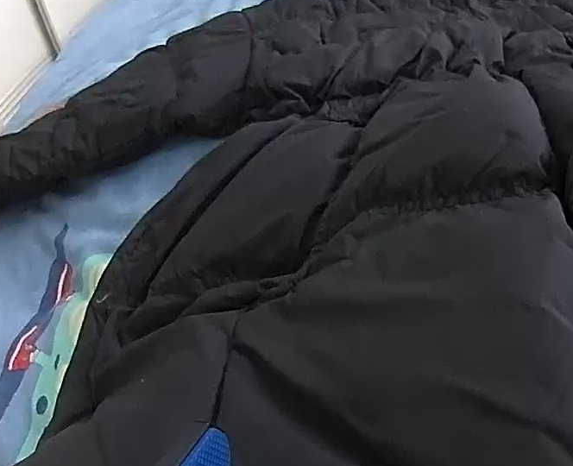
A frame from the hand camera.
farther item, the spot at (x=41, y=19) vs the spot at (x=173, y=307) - The spot at (x=41, y=19)
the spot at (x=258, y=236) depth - 28.5 cm
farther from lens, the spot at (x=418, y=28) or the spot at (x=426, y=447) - The spot at (x=418, y=28)
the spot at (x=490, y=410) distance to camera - 14.7 cm
